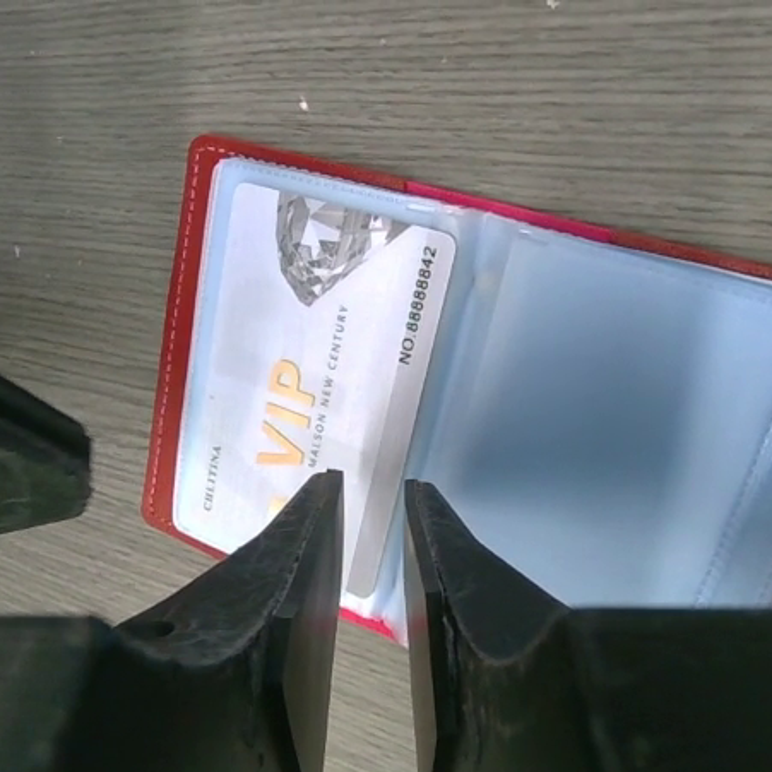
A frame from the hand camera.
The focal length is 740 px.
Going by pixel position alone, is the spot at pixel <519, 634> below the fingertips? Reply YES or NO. YES.
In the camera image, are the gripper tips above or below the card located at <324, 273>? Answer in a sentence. In the camera image, the gripper tips are below the card located at <324, 273>.
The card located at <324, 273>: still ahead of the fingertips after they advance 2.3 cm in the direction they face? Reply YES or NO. YES
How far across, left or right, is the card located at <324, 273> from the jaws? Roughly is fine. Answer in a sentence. With respect to the gripper tips, the lateral displacement of the card located at <324, 273> is 1 cm to the left.
